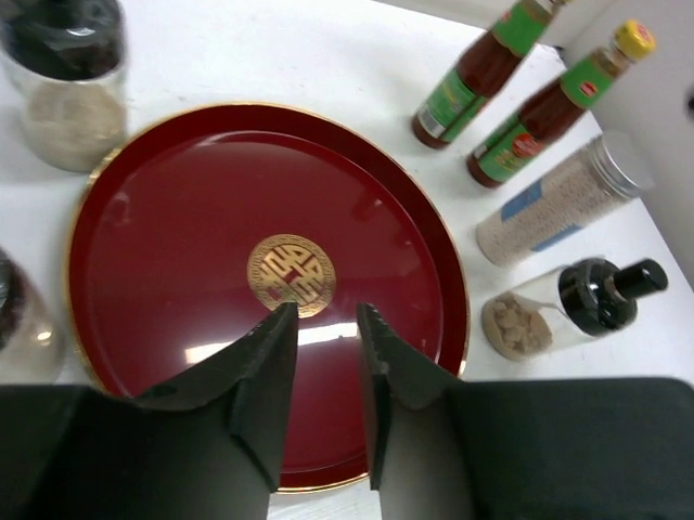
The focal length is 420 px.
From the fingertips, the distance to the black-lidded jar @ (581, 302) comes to 24.3 centimetres.
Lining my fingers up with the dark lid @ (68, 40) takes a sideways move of 13.4 centimetres left.
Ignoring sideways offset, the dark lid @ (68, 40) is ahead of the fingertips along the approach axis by 14.4 centimetres.
